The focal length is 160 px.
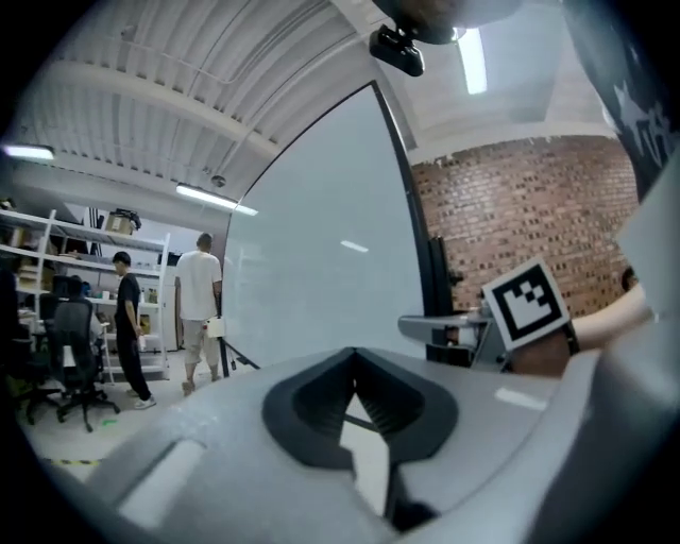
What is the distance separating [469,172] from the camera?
3.246 ft

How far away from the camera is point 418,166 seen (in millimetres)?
1239

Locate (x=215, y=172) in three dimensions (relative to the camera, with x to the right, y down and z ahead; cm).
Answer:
(-151.4, -115.4, 140.8)

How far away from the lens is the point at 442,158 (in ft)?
3.64

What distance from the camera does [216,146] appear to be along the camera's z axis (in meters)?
1.08

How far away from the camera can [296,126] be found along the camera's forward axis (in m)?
1.13

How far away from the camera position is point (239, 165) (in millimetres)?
1407

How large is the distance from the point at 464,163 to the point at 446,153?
0.622 ft

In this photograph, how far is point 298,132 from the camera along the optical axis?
1.19 m

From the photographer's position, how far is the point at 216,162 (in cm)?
127.1

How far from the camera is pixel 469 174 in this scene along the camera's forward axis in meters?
0.99

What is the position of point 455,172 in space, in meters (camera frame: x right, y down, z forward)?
(0.929, -0.819, 1.055)

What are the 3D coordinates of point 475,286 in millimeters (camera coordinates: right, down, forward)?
(941, 114, 956)
